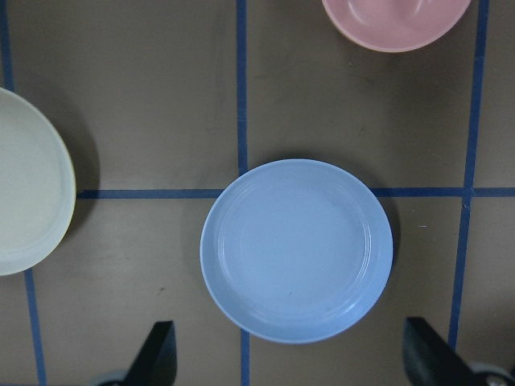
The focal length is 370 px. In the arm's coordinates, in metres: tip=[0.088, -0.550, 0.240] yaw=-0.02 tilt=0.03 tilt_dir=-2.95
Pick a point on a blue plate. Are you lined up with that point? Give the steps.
Blue plate: pixel (295, 241)
Spot straight below the gripper: (276, 219)
Gap right in the image ≈ 0.019 m
Gap up in the image ≈ -0.025 m
Image right, in the arm's axes = (cos(yaw), sin(yaw)) = (cos(-0.02), sin(-0.02)) = (1.000, -0.020)
Image up, in the arm's axes = (-sin(yaw), cos(yaw)) = (0.020, 1.000)
Move = gap right × image right + gap up × image up = 0.019 × (1.000, -0.020) + (-0.025) × (0.020, 1.000) = (0.018, -0.025) m
Goal = tip + move = (0.088, -0.550) + (0.018, -0.025) = (0.106, -0.575) m
Length of the move = √(0.018² + (-0.025)²) = 0.031 m
Lined up (within 0.02 m)? 0.031 ≥ 0.02, so no
